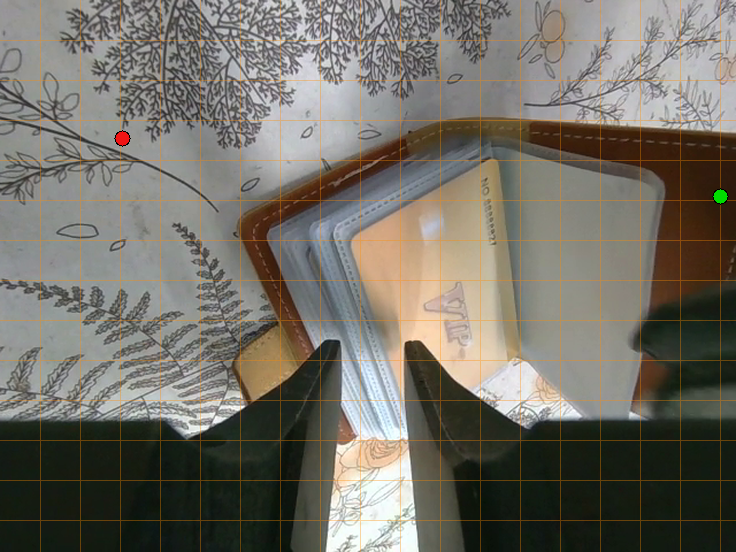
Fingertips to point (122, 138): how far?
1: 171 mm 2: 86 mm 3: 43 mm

2: 86 mm

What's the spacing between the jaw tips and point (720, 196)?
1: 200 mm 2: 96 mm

2: 96 mm

